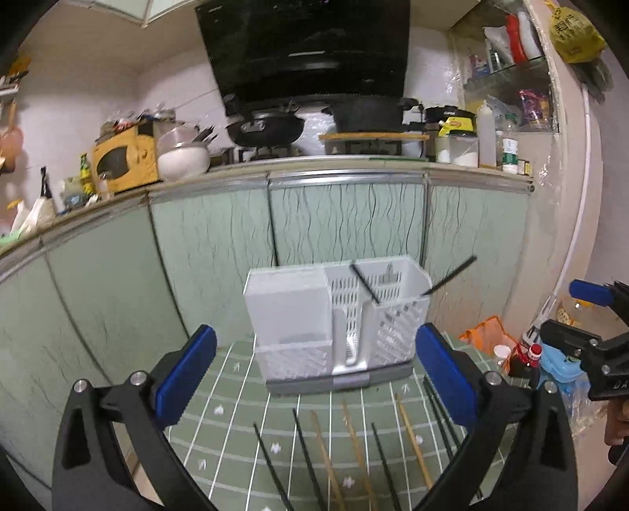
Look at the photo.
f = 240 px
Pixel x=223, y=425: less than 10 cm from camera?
No

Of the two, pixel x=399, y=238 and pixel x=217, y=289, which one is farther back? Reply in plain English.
Of pixel x=399, y=238 and pixel x=217, y=289, the more distant from the viewpoint is pixel x=217, y=289.

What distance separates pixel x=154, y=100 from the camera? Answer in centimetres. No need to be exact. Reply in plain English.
The distance between the camera and pixel x=154, y=100 comes out to 100 cm.

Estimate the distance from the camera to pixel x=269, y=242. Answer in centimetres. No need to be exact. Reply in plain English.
The depth of pixel x=269, y=242 is 72 cm.

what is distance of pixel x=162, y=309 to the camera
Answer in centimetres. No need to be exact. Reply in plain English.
The distance between the camera and pixel x=162, y=309 comes out to 77 cm.

